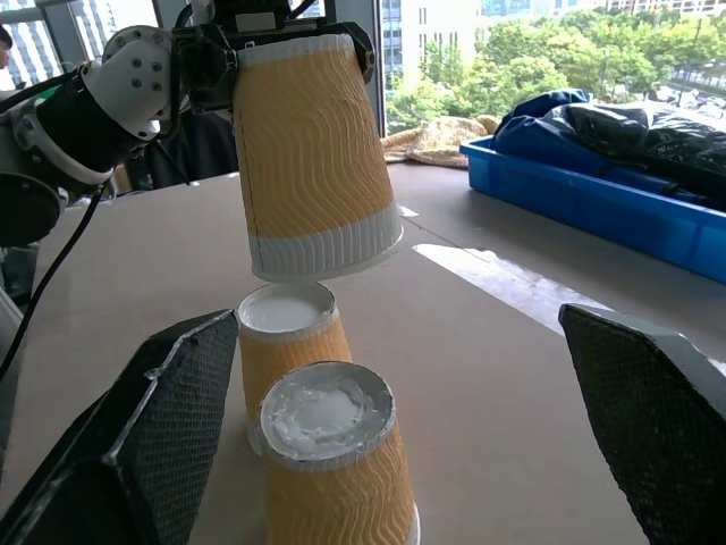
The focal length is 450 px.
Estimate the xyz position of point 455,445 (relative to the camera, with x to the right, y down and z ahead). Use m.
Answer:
(0.056, 0.099, 0.257)

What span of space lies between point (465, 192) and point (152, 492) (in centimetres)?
59.7

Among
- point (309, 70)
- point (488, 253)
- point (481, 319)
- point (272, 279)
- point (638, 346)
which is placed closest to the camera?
point (638, 346)

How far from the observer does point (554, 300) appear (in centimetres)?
37.2

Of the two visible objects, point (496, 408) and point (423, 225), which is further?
point (423, 225)

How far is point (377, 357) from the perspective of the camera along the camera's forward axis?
335 mm

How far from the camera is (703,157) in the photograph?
385 mm

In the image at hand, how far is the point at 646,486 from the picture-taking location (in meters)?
0.071

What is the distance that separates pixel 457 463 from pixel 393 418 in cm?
10.2

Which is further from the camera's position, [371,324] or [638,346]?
[371,324]

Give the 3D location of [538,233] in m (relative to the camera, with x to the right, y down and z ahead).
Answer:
(0.193, -0.043, 0.481)

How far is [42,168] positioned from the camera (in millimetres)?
289

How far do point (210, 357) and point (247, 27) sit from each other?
0.713 feet

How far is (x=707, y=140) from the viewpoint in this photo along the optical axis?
1.268ft

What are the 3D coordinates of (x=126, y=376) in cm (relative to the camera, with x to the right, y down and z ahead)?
(-3.6, 1.6, 6.8)

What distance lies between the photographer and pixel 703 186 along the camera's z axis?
1.281ft

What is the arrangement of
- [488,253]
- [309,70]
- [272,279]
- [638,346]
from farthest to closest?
[488,253] → [272,279] → [309,70] → [638,346]

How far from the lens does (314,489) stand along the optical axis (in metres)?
0.158

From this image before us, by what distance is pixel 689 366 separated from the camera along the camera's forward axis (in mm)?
66

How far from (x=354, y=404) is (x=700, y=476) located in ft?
0.414

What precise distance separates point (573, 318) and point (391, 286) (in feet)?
1.060

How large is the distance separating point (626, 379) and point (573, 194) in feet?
1.431

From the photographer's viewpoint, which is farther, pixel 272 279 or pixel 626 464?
pixel 272 279
